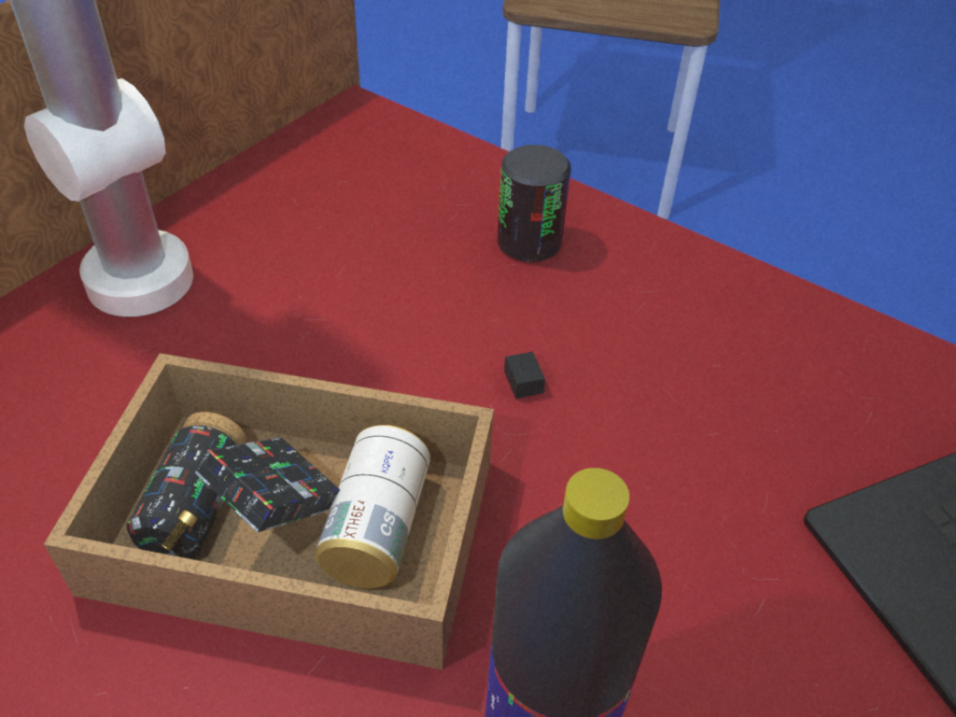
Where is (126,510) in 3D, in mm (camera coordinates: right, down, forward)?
(-296, 128, 777)

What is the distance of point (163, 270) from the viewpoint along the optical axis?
951 millimetres

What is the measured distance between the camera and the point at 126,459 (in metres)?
0.763

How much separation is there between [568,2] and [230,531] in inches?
58.45

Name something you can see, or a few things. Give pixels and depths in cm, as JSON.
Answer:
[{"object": "bolt", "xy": [179, 528], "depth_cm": 70.7}, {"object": "block", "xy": [524, 374], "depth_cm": 88.2}]

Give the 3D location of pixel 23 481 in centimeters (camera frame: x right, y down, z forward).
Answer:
(-39.7, 10.7, 80.7)

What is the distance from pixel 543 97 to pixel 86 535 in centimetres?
205.0

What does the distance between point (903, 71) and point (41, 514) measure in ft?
8.736

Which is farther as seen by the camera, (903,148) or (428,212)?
(903,148)

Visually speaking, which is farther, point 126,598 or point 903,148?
point 903,148

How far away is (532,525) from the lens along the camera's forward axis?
1.610 ft

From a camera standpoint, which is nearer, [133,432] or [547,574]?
[547,574]

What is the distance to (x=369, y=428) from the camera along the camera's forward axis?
778 millimetres

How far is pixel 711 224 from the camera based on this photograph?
2152 mm

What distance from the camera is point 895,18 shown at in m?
2.911

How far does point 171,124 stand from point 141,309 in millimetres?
241

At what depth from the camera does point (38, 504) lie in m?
0.791

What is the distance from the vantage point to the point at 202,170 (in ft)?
3.677
